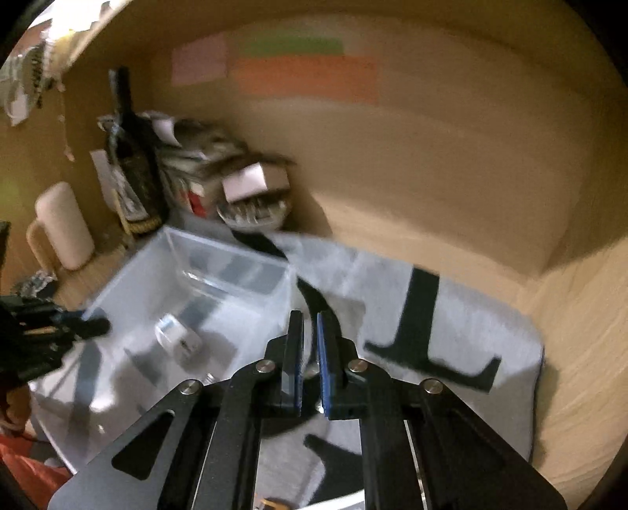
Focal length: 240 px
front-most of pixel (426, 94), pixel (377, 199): pixel (426, 94)
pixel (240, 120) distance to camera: 33.7 cm
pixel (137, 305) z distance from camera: 21.5 cm
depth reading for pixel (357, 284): 29.7 cm
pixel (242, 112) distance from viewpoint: 32.6 cm
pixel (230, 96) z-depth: 31.4 cm
